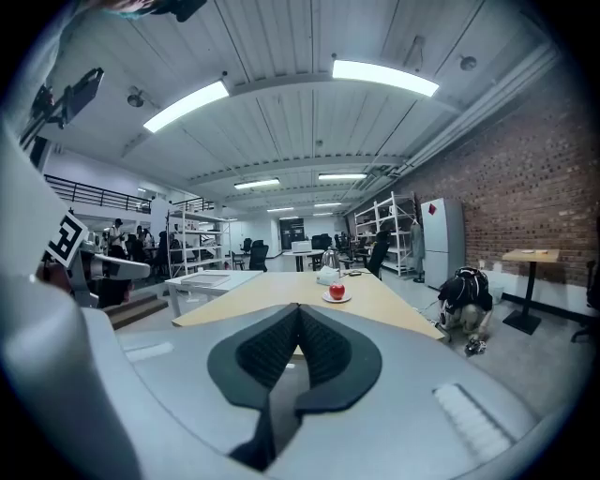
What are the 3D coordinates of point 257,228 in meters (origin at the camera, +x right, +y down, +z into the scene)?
(-1.740, -0.267, 5.416)

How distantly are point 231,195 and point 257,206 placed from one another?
3.428 ft

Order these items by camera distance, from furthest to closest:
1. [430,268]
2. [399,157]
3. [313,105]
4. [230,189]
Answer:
[230,189] → [399,157] → [430,268] → [313,105]

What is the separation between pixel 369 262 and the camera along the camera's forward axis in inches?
65.03

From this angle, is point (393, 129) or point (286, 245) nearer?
point (393, 129)

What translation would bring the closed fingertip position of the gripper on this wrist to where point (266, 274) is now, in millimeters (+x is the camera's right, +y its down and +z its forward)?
(-328, 323, 1203)

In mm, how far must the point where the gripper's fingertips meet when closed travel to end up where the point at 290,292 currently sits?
768

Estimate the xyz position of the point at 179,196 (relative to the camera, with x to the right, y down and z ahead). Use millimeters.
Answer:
(-6759, -2140, 6279)

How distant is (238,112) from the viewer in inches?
59.21

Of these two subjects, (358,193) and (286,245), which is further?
(286,245)

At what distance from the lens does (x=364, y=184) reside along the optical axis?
13.278 feet

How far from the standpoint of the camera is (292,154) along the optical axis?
272.5 centimetres

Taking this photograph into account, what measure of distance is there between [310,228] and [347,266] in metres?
3.985

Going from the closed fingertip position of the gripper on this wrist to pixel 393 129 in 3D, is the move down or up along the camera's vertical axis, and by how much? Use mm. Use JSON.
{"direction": "up", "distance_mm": 1912}

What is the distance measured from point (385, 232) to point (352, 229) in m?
3.804

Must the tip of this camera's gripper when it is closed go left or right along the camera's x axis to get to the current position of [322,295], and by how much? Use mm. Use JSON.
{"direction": "right", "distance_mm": 119}

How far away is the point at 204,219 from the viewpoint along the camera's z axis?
3593 millimetres

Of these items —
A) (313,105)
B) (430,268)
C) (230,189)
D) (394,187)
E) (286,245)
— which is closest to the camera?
(313,105)

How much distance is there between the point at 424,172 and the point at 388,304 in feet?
11.056

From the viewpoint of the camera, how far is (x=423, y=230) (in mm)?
2291

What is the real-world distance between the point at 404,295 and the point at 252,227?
521.6 cm

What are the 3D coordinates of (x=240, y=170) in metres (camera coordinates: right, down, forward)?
(-1.424, -1.512, 2.985)

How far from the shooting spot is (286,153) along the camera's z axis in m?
2.679

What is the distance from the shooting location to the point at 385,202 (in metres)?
3.248

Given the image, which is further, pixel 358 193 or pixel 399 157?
pixel 358 193

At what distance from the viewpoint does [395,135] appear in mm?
2039

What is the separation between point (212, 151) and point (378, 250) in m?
3.251
